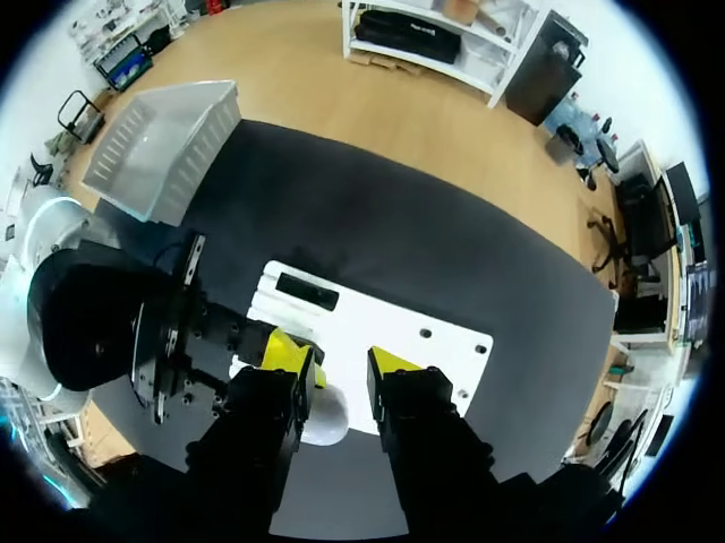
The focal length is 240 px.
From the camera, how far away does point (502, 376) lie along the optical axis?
0.25 metres

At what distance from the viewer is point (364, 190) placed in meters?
0.30

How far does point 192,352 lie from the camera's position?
0.26 meters

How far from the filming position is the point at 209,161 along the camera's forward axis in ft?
0.98

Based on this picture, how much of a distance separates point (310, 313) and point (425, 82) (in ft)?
5.95

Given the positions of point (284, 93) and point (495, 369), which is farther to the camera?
point (284, 93)

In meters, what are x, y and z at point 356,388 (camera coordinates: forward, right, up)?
(0.246, 0.009, -0.142)

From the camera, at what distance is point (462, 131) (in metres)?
1.21

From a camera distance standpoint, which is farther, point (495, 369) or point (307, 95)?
point (307, 95)

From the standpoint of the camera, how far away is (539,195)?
1.14m

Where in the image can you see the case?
(325,417)

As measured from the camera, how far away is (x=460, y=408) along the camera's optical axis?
238 mm

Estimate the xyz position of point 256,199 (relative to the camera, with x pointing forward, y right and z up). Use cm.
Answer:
(29.6, -12.3, 8.5)

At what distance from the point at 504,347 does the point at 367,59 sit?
1.93m

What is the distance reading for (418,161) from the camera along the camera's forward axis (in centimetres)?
115.1

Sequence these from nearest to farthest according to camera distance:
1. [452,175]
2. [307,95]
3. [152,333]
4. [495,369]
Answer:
[152,333] < [495,369] < [452,175] < [307,95]

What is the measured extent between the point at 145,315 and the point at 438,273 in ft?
0.95

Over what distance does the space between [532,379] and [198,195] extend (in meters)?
0.57
